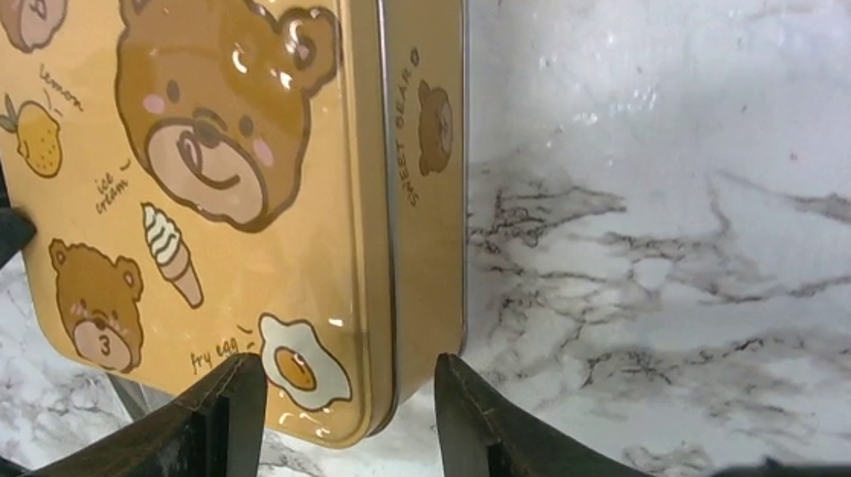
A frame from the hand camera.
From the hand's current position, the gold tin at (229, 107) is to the left.
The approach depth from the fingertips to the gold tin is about 63 mm.
